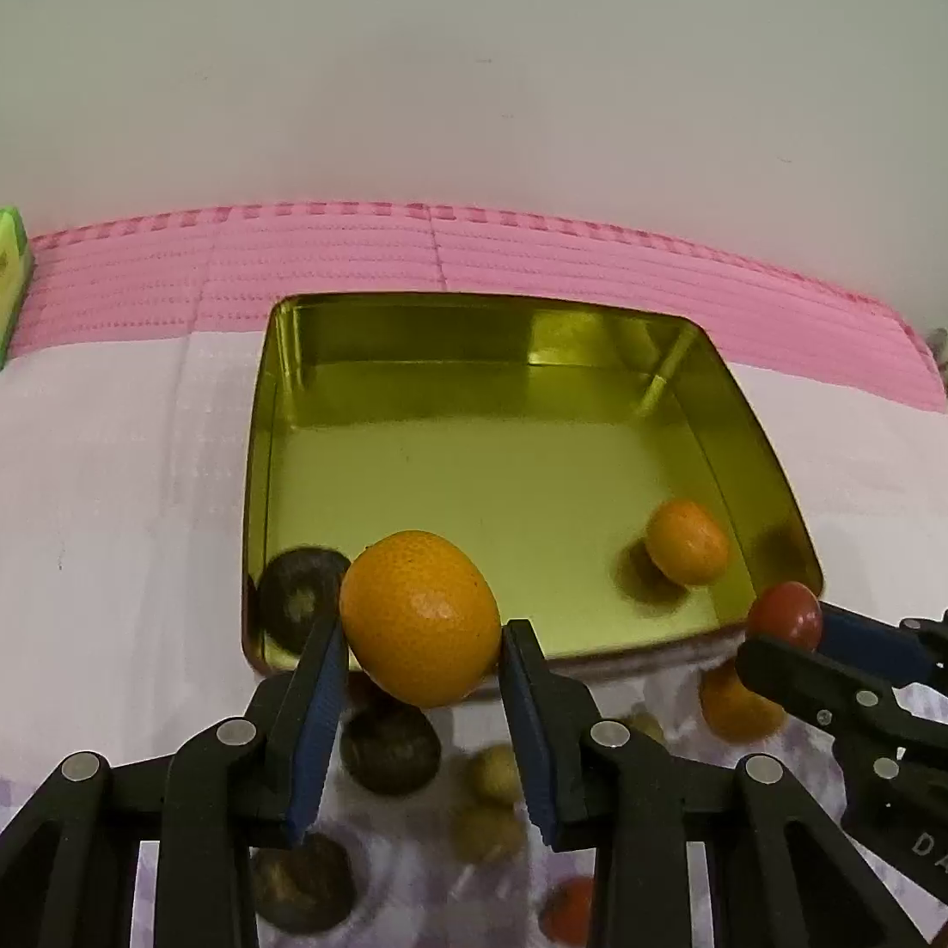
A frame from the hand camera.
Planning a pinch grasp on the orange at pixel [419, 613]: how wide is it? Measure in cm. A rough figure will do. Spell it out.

Four centimetres

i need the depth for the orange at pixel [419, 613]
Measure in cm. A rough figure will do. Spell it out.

Eleven centimetres

